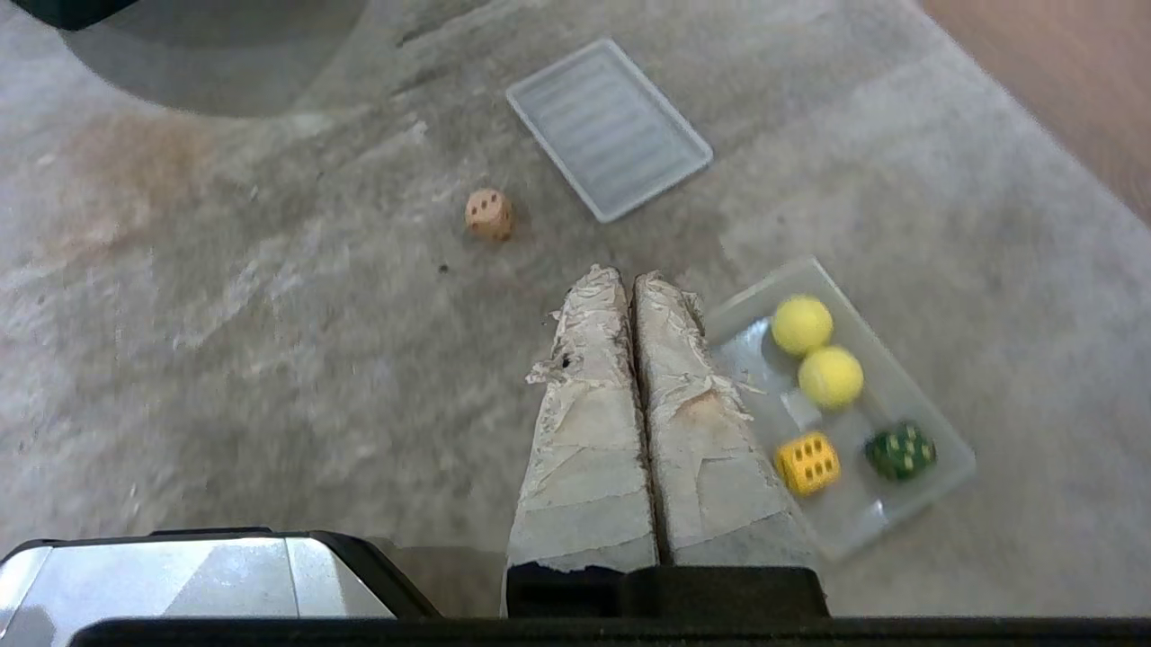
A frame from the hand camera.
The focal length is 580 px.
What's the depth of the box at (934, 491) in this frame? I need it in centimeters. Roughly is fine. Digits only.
59
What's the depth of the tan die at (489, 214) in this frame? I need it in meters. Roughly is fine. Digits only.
0.73
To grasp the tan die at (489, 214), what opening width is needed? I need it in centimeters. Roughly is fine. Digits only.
6
